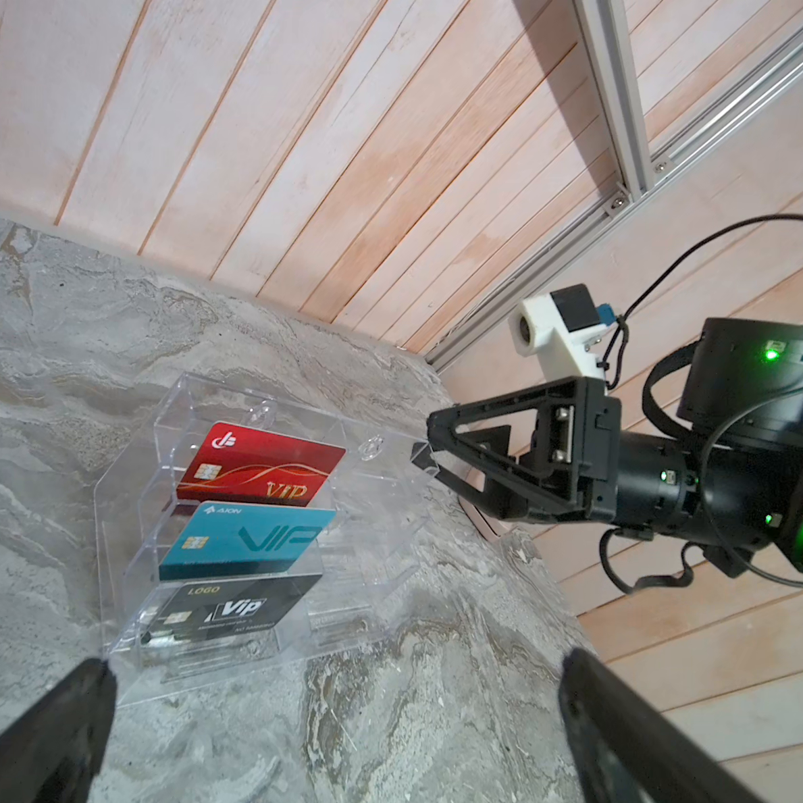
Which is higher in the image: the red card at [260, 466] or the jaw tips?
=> the red card at [260, 466]
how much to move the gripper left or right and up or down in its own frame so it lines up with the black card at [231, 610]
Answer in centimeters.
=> 5.1 left, 9.4 down
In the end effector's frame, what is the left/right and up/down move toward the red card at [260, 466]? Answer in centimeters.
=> 3.6 left, 3.0 down
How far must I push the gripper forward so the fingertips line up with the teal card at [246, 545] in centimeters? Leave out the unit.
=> 10.8
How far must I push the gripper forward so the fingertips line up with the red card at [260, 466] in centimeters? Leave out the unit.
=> 12.1
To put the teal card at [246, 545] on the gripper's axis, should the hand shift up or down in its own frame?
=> down
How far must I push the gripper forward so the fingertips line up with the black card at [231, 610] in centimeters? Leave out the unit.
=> 9.7
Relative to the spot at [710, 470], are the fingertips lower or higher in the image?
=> lower
